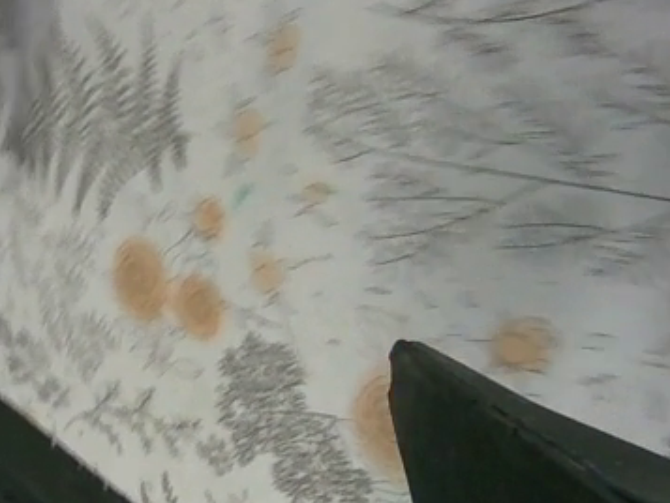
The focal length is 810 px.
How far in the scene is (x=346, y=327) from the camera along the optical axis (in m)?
0.301

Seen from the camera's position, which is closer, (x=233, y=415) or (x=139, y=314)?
(x=233, y=415)

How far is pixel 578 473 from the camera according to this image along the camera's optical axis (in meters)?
0.091

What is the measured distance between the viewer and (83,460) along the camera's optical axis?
41.6cm

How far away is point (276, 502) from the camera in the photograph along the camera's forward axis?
33.2cm

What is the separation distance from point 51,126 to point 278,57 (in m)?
0.156

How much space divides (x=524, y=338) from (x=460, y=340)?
0.021m

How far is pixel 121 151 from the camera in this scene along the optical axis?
36.8cm

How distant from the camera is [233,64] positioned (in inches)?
12.63

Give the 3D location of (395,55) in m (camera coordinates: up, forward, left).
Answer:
(0.064, 0.277, -0.018)

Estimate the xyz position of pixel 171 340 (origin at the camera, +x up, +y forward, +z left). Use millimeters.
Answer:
(-40, 361, 74)

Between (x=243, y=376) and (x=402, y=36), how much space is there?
148mm

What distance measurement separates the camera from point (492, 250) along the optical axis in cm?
26.4

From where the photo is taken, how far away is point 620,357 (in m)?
0.245

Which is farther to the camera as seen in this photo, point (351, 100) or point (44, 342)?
point (44, 342)

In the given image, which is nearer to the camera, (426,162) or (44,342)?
(426,162)

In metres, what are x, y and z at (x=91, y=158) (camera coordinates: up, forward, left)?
(0.046, 0.384, 0.120)

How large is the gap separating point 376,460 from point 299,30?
0.516ft

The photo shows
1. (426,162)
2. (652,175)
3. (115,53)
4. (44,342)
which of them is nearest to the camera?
(652,175)

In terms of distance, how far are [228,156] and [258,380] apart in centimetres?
9.1

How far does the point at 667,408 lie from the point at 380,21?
0.145m

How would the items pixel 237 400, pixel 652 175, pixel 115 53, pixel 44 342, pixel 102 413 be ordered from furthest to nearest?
pixel 44 342
pixel 102 413
pixel 115 53
pixel 237 400
pixel 652 175

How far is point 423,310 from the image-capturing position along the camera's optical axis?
0.922 feet
